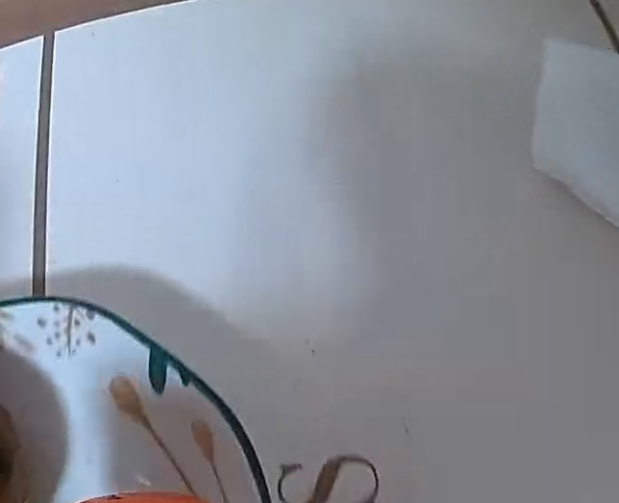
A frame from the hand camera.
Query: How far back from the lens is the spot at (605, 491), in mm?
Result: 151 mm
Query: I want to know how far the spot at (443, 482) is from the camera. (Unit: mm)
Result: 153 mm
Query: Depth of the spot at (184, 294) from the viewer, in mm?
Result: 174 mm
